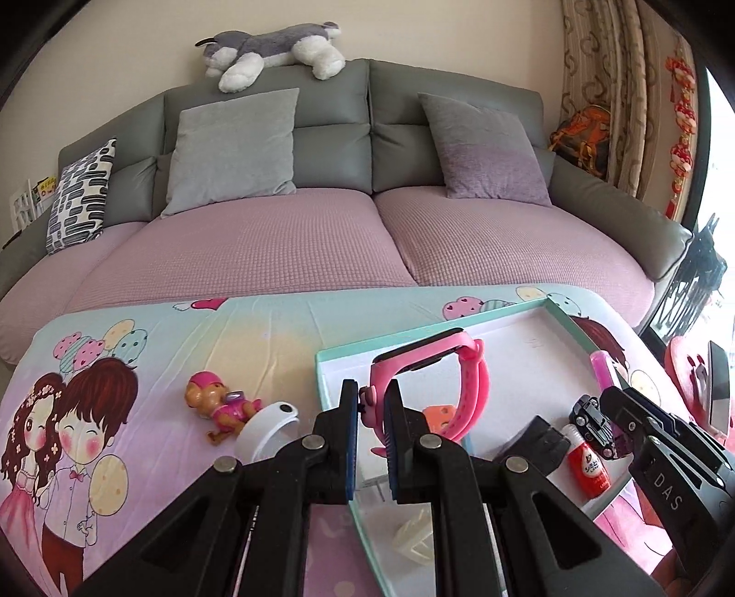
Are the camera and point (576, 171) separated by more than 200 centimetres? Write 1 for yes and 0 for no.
0
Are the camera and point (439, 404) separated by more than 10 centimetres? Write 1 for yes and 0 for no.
1
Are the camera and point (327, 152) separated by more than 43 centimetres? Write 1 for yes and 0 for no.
1
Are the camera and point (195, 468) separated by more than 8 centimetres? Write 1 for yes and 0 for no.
1
